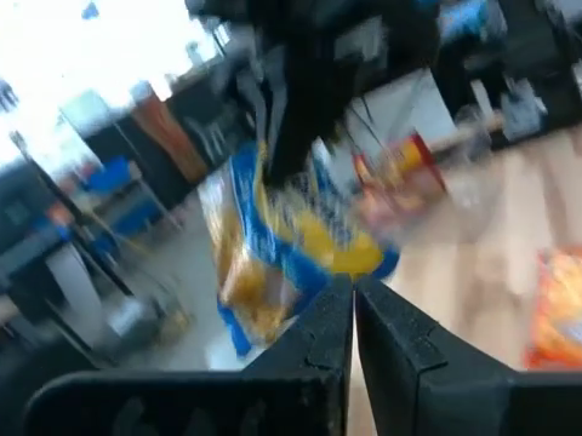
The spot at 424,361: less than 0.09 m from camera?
Yes

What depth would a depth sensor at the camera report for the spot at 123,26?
3.88 m

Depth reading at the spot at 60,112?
3.79 m

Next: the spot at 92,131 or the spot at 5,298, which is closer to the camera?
The spot at 5,298

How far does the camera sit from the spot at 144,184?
4.33 m

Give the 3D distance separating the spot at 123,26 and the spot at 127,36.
0.10 m

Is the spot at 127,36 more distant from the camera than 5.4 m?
No

